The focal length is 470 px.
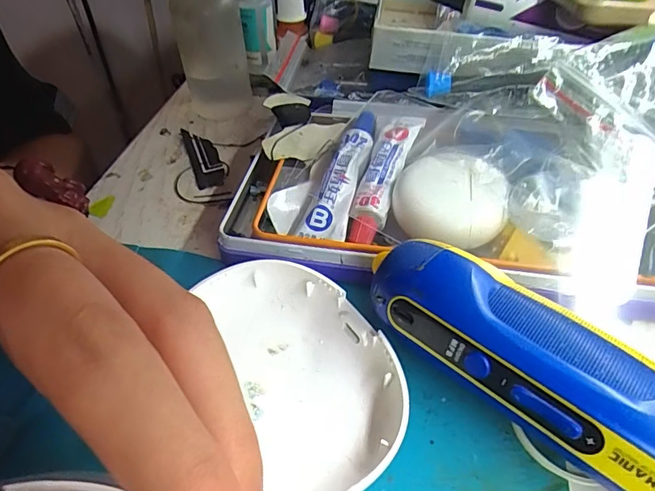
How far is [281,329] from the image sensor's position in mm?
169

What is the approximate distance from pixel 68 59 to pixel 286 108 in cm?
56.0

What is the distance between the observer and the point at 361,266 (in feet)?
0.585

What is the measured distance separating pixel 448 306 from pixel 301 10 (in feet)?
0.826

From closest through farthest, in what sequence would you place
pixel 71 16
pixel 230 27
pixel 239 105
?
pixel 230 27
pixel 239 105
pixel 71 16

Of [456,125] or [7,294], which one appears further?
[456,125]

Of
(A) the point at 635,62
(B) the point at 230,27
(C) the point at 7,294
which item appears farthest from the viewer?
(B) the point at 230,27

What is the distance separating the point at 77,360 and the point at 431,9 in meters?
0.289

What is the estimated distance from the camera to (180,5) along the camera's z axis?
23.7cm

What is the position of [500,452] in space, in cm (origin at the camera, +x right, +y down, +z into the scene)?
(5.1, 6.1, 13.8)

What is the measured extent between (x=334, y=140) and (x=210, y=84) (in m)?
0.095

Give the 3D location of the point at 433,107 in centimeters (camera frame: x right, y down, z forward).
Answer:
(5.2, -6.7, 22.9)

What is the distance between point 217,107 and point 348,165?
116 millimetres

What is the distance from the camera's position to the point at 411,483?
0.436ft

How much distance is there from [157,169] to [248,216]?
6.2 centimetres

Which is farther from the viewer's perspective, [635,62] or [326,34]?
[326,34]

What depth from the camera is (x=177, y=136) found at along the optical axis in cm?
26.7

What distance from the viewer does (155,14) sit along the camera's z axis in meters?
0.575

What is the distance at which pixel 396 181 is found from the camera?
0.670 ft

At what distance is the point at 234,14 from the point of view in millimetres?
247

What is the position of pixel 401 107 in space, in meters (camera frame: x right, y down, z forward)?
(0.037, -0.070, 0.236)

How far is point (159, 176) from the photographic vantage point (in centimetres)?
24.2

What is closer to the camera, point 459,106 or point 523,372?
point 523,372
